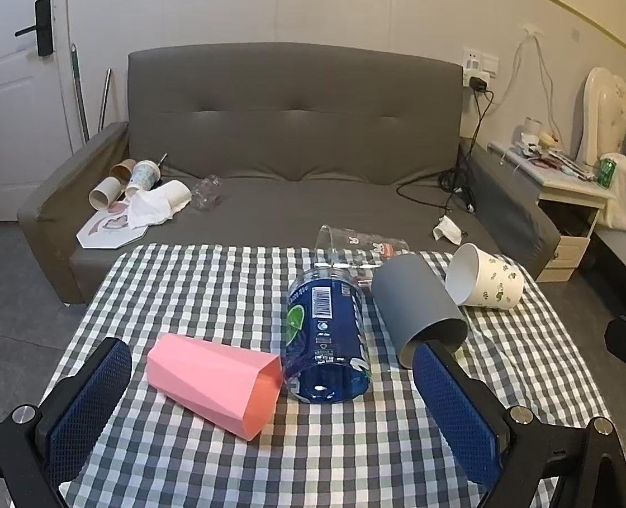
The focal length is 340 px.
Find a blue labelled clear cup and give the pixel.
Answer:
(327, 336)

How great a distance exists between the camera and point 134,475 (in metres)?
0.20

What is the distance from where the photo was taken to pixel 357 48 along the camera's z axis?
1027 millimetres

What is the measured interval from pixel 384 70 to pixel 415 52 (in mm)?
188

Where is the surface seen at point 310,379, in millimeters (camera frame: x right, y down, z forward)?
(0, 96, 253)

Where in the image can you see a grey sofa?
[295,130]

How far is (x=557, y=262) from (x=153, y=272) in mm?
1481

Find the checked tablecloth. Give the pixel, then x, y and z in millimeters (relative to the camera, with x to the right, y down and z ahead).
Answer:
(311, 475), at (4, 166, 220)

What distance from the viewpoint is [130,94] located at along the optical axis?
0.95 m

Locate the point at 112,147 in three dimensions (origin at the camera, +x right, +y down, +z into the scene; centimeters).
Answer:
(-65.1, -35.2, 95.4)

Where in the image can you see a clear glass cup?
(360, 248)

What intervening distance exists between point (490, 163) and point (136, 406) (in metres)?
1.16

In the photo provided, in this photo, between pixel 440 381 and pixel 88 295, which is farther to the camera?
pixel 88 295

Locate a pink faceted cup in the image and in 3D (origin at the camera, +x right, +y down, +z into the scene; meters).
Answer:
(214, 382), at (-0.066, 0.090, 0.220)

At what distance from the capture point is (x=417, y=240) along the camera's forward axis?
87.2 centimetres

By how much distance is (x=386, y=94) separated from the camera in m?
1.02

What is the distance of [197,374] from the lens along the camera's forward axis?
0.740ft

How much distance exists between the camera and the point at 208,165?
107.6 centimetres

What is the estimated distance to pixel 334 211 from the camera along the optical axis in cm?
95.9

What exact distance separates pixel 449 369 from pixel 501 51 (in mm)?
1428

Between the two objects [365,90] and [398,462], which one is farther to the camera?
[365,90]

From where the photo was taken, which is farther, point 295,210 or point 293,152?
point 293,152

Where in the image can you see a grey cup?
(418, 308)
